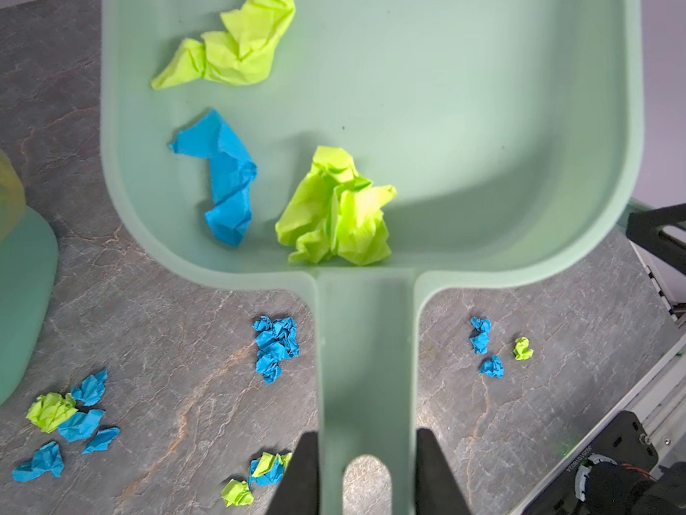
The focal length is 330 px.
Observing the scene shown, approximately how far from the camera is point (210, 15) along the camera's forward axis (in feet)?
0.384

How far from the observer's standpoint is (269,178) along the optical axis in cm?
12.2

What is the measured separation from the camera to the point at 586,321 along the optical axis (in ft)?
1.386

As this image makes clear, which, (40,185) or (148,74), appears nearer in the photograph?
(148,74)

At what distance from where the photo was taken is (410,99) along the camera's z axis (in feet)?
0.382

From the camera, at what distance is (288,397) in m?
0.342

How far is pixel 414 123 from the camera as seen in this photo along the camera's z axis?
117 mm

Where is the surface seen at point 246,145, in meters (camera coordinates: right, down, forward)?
(-0.034, -0.038, 0.121)

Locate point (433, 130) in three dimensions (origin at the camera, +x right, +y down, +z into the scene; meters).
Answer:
(0.032, -0.042, 0.116)

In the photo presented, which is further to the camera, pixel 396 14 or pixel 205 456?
pixel 205 456

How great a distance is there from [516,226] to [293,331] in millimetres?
274

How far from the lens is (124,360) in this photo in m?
0.323

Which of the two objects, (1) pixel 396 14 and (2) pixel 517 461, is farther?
(2) pixel 517 461

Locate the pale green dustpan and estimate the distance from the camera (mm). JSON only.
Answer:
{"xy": [493, 103], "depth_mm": 113}

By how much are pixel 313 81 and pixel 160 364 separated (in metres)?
0.308

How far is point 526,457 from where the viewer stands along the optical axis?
37.5cm

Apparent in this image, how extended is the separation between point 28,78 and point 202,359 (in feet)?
1.047

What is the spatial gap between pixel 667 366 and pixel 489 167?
54.2cm
